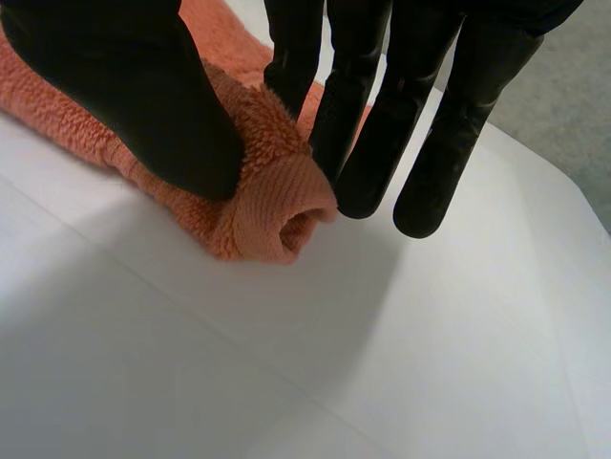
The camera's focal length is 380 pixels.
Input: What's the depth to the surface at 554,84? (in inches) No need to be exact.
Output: approx. 20 inches
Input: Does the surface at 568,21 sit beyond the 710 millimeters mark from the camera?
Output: no
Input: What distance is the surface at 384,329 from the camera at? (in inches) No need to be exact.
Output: approx. 8 inches
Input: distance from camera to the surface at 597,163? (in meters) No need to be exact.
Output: approx. 0.52 meters
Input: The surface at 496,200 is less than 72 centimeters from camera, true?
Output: yes
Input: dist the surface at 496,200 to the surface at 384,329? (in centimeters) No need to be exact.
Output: approx. 23 centimeters
